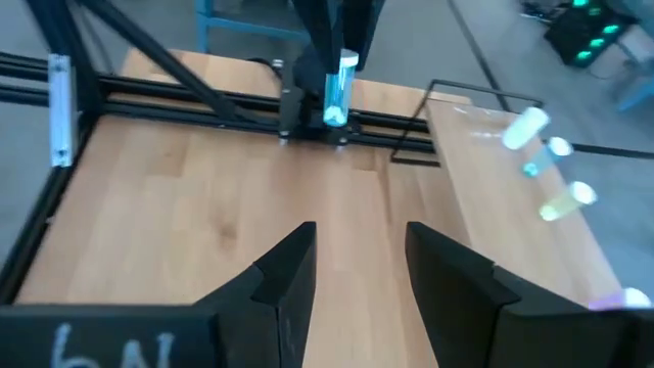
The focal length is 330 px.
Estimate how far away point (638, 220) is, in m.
2.08
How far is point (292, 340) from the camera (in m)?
0.07
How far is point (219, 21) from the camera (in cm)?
194.5
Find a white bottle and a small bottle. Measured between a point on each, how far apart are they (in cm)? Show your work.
White bottle: pixel (532, 121), depth ≈ 46.6 cm
Small bottle: pixel (339, 81), depth ≈ 27.2 cm
Difference across the image ≈ 28.7 cm
Depth difference = 46.6 − 27.2 = 19.4 cm
Straight-line distance = √(difference across the image² + depth difference²) = √(28.7² + 19.4²) = 34.6 cm
